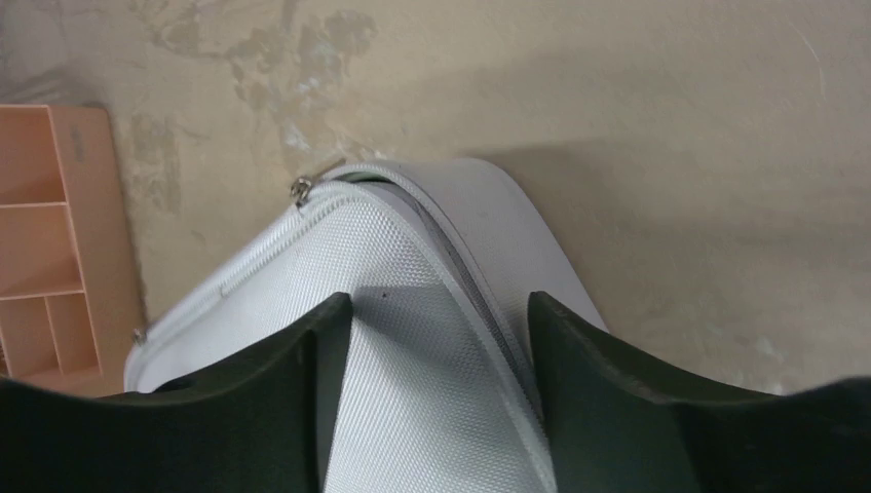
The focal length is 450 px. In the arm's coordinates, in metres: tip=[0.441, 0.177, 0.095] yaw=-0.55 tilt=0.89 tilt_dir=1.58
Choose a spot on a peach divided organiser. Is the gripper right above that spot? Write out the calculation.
Peach divided organiser: pixel (71, 308)
Spot straight below the gripper: (439, 299)
Error right in the image ≈ -0.420 m
Error up in the image ≈ -0.079 m
Image right, in the arm's axes = (cos(yaw), sin(yaw)) = (cos(-0.55), sin(-0.55)) = (0.853, -0.523)
Image up, in the arm's axes = (-sin(yaw), cos(yaw)) = (0.523, 0.853)
Move = error right × image right + error up × image up = -0.420 × (0.853, -0.523) + (-0.079) × (0.523, 0.853) = (-0.400, 0.152) m
New position = tip + move = (0.441, 0.177) + (-0.400, 0.152) = (0.041, 0.329) m
Distance to move = √((-0.400)² + 0.152²) = 0.428 m
Lined up (within 0.02 m)? 0.428 ≥ 0.02, so no
